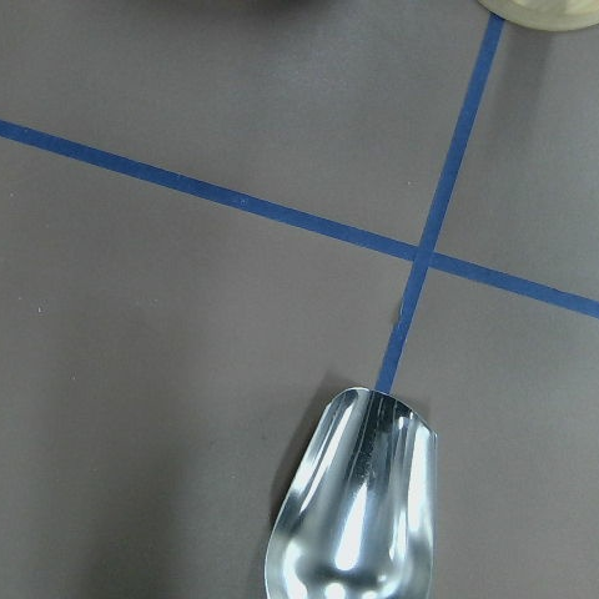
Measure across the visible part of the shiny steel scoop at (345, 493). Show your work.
True span ≈ 9.0 cm
Opposite edges: (287, 492), (433, 495)
Span in the image = √((433 - 287)² + (495 - 492)²) = 146 px
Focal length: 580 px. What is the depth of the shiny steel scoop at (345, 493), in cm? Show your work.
Distance = focal length × true span / span in the image = 580 × 9.0 / 146 = 35.8 cm
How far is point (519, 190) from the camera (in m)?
0.365
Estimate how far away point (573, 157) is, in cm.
36.5
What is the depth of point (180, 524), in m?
0.363
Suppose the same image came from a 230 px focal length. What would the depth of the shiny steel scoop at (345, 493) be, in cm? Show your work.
Distance = focal length × true span / span in the image = 230 × 9.0 / 146 = 14.2 cm
